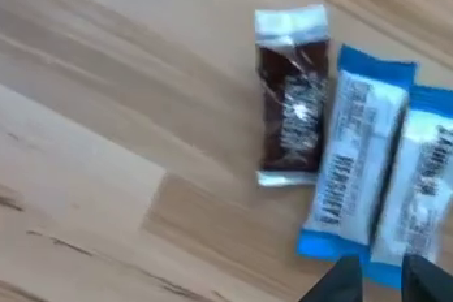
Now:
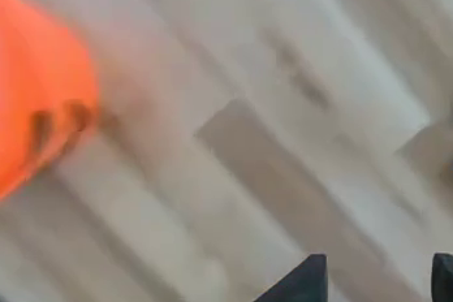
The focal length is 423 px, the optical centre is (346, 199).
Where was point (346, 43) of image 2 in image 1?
[2, 114]
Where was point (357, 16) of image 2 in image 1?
out of view
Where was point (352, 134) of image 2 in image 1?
[72, 230]
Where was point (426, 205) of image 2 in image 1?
[217, 285]
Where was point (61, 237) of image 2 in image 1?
out of view
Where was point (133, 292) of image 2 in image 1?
out of view
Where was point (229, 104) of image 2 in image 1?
out of view
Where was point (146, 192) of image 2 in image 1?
out of view
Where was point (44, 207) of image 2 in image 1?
out of view
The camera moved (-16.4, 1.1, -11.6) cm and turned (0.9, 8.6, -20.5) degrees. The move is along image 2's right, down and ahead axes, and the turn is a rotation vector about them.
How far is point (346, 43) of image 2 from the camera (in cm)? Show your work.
Match in image 1: (2, 114)
Lens distortion: too large to triangulate
Estimated depth ≈ 28.6 cm
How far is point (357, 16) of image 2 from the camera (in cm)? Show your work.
Match in image 1: out of view, so can't triangulate
Estimated depth ≈ 28.4 cm
